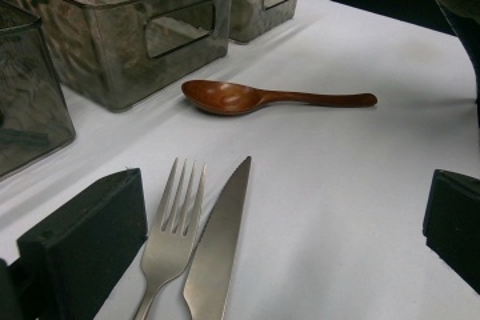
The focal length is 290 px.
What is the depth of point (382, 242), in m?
0.174
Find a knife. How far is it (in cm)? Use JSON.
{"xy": [206, 287], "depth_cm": 13.7}
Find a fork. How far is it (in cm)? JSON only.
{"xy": [171, 240], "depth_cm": 15.3}
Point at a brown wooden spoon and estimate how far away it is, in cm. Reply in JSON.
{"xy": [224, 98], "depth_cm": 23.3}
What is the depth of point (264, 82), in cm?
28.6
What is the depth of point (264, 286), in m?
0.144
